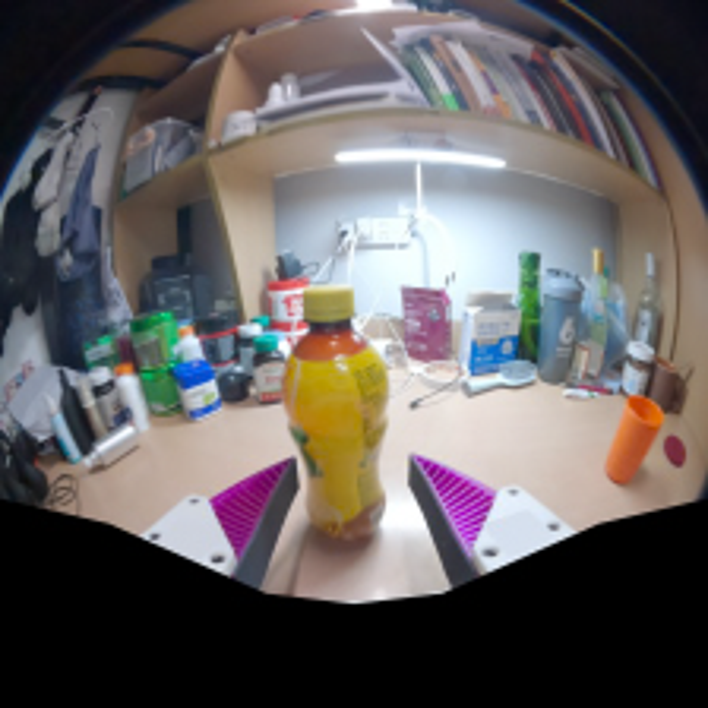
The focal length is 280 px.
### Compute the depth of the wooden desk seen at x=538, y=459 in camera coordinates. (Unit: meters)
0.268 m

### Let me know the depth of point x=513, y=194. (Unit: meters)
0.571 m

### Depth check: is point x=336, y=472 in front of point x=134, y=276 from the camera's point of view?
yes

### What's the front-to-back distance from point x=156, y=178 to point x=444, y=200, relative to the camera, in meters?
0.248 m

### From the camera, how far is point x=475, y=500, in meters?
0.090 m

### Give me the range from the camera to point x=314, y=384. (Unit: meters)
0.143 m

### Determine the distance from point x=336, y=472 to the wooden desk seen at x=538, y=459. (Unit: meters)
0.269 m

